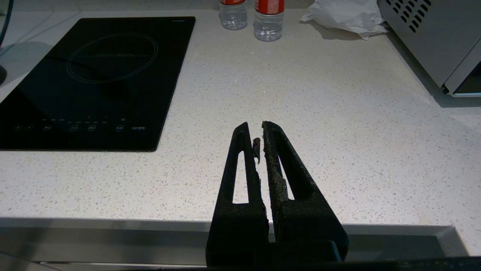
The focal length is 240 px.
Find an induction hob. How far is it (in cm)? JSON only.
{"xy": [87, 104], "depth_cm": 41.4}
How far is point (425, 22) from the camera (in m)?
0.424
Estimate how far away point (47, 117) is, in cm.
39.7
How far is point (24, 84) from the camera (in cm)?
45.2
